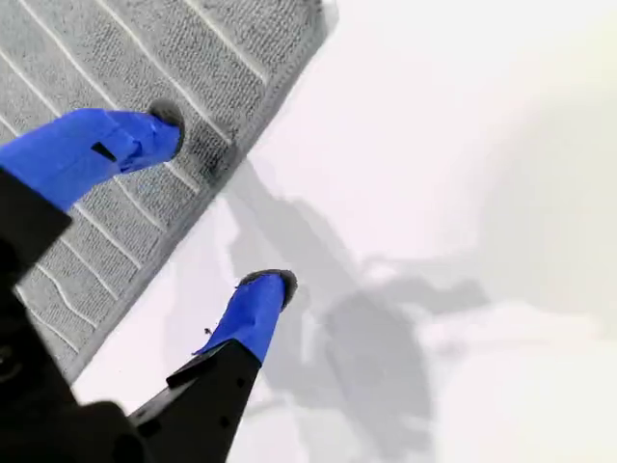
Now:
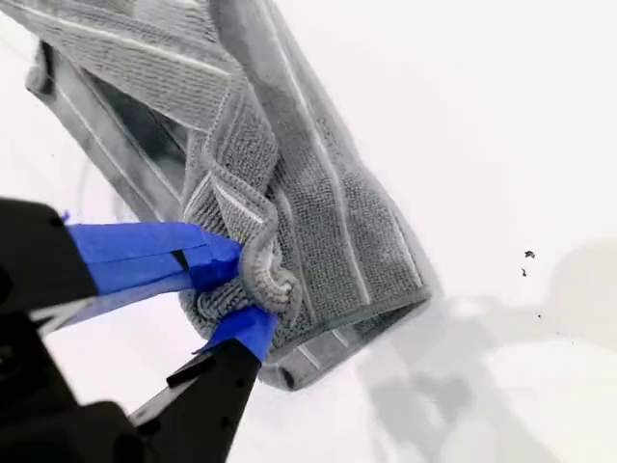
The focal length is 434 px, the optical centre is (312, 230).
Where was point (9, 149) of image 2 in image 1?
out of view
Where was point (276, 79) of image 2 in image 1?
out of view
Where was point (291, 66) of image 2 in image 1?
out of view
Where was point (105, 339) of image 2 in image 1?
out of view
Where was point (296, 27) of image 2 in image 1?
out of view
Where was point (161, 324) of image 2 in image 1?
out of view
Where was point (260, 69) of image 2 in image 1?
out of view
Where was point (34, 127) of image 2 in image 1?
out of view
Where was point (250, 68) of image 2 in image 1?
out of view
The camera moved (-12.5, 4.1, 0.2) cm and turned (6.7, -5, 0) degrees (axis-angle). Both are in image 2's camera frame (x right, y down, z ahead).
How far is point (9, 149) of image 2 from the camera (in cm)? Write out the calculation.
Match in image 1: out of view, so can't triangulate
Depth ~ 38.4 cm
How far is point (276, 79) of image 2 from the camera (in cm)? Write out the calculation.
Match in image 1: out of view, so can't triangulate
Depth ~ 20.3 cm
